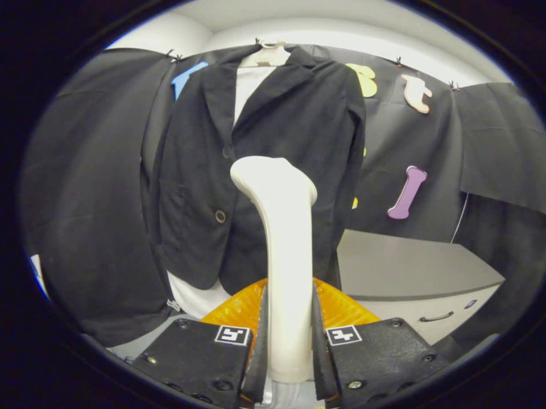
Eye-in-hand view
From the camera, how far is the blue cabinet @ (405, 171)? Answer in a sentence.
There isn't a blue cabinet in this view.
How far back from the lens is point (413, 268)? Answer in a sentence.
In camera coordinates, point (413, 268) has a depth of 0.290 m.
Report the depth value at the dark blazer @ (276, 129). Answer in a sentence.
The dark blazer @ (276, 129) has a depth from the camera of 0.298 m.
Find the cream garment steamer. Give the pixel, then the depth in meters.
(282, 249), 0.124 m
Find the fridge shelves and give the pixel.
I can't find the fridge shelves in this picture.
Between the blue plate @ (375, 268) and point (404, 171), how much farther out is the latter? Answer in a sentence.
I can't spot any blue plate.
